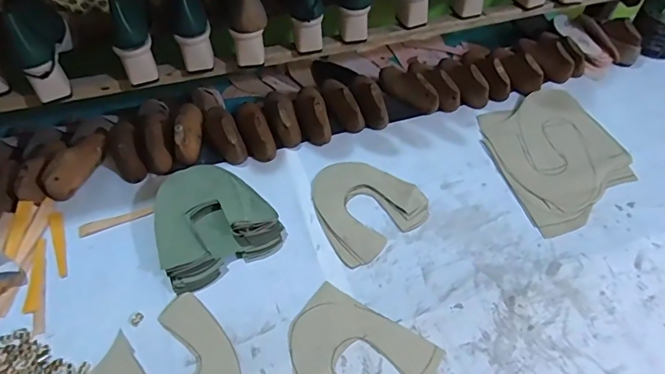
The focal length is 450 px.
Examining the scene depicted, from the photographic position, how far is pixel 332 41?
81.1 cm

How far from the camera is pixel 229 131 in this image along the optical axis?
752mm

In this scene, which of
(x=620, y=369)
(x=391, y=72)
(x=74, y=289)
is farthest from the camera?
(x=391, y=72)

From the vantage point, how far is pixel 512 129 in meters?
0.811

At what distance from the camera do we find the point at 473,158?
77.9 cm

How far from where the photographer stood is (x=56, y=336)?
0.603m

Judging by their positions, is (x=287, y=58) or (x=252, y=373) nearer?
(x=252, y=373)

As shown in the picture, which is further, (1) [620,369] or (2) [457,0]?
(2) [457,0]

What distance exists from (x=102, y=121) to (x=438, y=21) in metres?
0.686

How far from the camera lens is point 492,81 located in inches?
32.90

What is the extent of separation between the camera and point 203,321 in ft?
2.007

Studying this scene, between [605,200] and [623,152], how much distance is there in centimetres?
12.1

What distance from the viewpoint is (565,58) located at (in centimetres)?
87.3

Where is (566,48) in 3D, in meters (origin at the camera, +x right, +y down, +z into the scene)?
(0.451, -0.265, 0.870)

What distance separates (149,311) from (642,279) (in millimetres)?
695

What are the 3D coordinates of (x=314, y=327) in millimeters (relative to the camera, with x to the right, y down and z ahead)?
(-24, 188, 606)

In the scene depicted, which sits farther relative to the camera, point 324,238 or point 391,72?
point 391,72

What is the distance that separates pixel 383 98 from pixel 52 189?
0.576 m

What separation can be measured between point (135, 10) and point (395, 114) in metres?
0.468

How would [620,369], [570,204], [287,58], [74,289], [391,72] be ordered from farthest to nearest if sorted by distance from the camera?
[391,72] → [287,58] → [570,204] → [74,289] → [620,369]

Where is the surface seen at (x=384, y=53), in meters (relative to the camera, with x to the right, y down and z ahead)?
(0.135, -0.344, 1.167)

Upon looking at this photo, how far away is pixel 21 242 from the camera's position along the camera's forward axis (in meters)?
0.677

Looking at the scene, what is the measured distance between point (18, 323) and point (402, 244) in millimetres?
546
